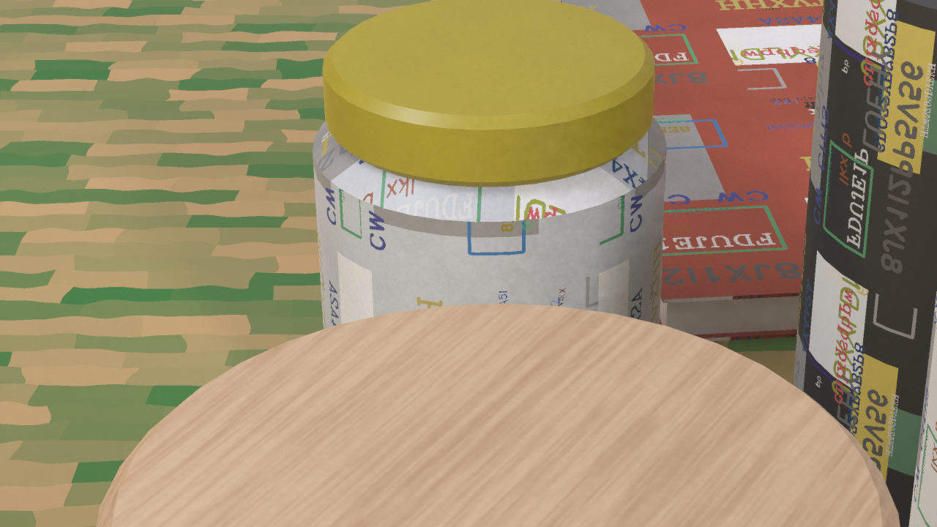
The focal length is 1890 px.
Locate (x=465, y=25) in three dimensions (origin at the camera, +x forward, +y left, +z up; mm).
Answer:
(398, 1, 50)

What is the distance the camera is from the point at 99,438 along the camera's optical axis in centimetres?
44.3

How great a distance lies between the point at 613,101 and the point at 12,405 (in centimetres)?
17.8

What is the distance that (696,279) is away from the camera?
18.87 inches

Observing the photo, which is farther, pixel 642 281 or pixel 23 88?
pixel 23 88

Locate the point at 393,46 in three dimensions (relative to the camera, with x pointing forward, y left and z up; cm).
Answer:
(38.8, 1.5, 4.5)

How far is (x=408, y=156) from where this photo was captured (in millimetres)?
363

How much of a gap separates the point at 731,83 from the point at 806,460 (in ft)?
1.357

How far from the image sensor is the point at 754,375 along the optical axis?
199 mm

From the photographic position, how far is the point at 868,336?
0.356 meters

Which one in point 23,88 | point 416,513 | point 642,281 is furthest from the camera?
point 23,88

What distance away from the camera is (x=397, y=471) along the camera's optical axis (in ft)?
0.606

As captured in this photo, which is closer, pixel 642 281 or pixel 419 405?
pixel 419 405

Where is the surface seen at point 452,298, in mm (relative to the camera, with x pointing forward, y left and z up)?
(372, 3, -7)

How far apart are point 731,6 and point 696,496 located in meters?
0.484

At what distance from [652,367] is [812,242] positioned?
0.575 feet

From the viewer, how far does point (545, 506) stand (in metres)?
0.179

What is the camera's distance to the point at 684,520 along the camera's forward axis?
17.7cm

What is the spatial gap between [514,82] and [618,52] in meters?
0.026

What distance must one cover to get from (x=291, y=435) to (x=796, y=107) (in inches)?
15.92

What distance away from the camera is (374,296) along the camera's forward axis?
0.380m

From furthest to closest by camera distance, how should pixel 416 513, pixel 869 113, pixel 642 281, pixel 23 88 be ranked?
pixel 23 88 → pixel 642 281 → pixel 869 113 → pixel 416 513
